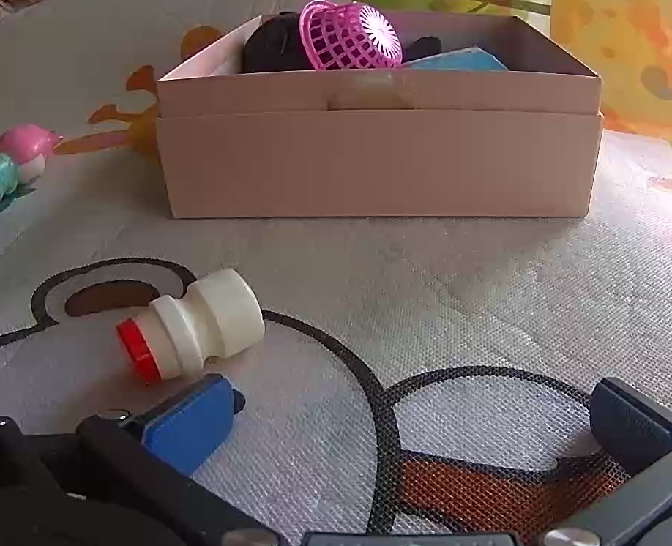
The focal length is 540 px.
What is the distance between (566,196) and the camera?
22.9 cm

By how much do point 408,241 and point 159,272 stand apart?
106mm

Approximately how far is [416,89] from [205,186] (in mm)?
105

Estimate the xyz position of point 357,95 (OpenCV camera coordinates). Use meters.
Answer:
(0.008, -0.072, 0.215)

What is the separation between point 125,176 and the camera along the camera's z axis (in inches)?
12.15

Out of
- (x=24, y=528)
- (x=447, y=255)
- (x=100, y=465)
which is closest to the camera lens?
(x=24, y=528)

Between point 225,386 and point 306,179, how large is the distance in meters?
0.121

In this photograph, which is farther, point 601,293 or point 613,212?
point 613,212

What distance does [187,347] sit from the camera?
0.156 meters

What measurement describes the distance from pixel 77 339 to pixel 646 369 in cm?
19.9

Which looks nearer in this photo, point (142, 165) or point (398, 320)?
point (398, 320)

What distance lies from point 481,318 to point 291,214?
0.345 ft

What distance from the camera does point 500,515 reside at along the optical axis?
118mm

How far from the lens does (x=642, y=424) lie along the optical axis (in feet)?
0.316

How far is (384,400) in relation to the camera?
15.7 centimetres

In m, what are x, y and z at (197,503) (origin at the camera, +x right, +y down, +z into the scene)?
(-0.019, 0.031, 0.067)

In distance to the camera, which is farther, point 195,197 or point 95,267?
point 195,197

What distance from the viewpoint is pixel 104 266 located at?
0.228 m

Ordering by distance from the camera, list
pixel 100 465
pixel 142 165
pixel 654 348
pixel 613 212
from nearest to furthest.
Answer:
pixel 100 465 < pixel 654 348 < pixel 613 212 < pixel 142 165

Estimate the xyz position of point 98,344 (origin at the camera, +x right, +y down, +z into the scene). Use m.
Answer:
(-0.087, 0.026, 0.185)

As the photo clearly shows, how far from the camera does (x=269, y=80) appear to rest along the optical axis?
0.217 metres

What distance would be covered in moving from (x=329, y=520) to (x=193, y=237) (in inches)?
6.09

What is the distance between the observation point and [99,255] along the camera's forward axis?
0.778 feet
